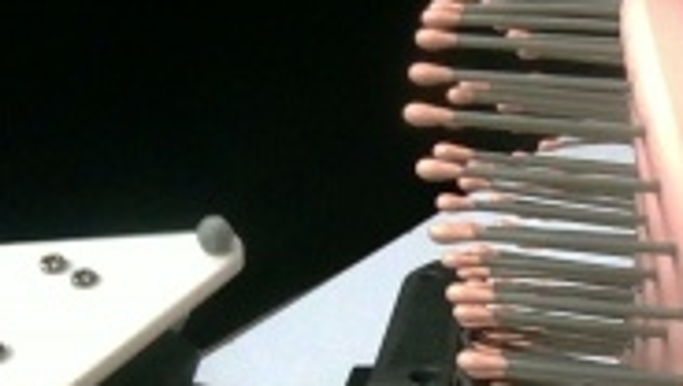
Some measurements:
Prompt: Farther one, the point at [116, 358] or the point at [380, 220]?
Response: My answer is the point at [380, 220].

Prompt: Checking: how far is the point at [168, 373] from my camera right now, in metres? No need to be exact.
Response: Its depth is about 0.16 meters.

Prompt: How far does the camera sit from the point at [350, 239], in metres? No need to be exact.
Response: It's about 1.27 meters away.

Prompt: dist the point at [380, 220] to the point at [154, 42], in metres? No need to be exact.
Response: The distance is about 0.42 meters.

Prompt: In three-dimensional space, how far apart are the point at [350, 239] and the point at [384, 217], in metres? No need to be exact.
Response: Approximately 0.06 meters.

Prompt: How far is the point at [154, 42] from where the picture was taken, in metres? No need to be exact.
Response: The depth is 1.06 meters.

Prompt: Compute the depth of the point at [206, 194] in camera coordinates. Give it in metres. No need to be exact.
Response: Close to 1.14 meters.

